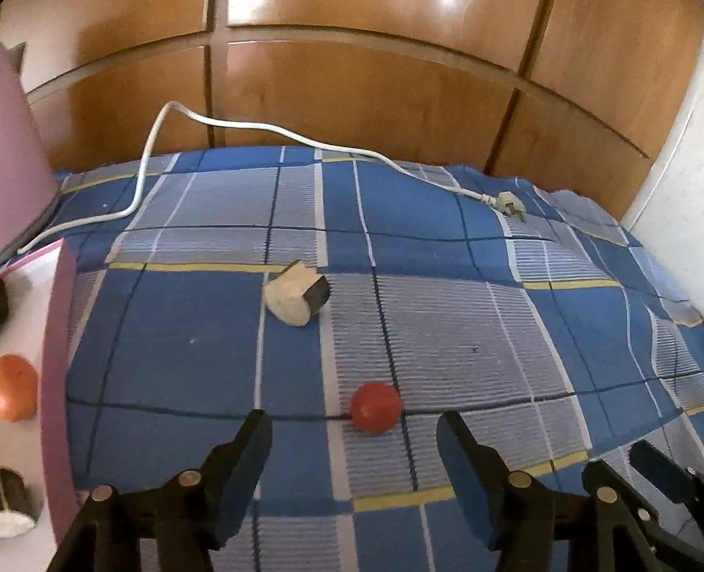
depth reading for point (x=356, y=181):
30.8 centimetres
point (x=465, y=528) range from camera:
11.7 centimetres
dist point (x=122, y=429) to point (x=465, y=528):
18.6 centimetres
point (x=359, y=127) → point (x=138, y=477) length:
41.5 centimetres
